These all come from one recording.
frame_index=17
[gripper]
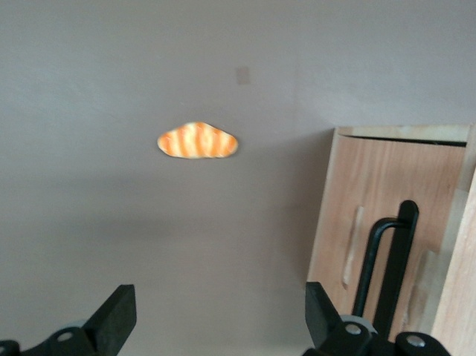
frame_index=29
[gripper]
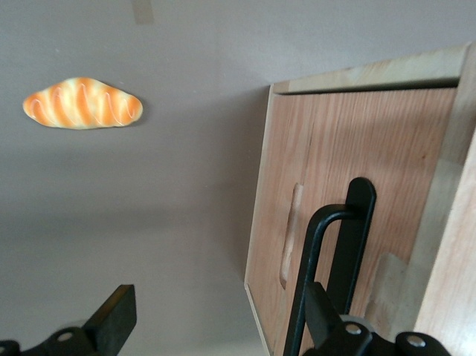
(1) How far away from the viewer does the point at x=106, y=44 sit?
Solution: roughly 366 mm
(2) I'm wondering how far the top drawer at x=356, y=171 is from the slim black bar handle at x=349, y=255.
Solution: roughly 60 mm
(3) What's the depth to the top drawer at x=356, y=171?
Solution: roughly 205 mm
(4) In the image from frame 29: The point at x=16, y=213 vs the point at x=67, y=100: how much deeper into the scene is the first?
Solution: roughly 55 mm
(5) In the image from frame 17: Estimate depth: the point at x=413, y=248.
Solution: roughly 276 mm
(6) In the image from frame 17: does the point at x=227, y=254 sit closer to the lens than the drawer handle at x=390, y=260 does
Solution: no
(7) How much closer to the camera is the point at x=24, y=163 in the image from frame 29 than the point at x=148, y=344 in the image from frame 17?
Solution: 217 mm
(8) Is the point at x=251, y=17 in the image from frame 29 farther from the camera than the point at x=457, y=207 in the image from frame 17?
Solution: yes
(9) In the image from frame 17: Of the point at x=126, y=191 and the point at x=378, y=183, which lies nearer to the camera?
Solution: the point at x=378, y=183
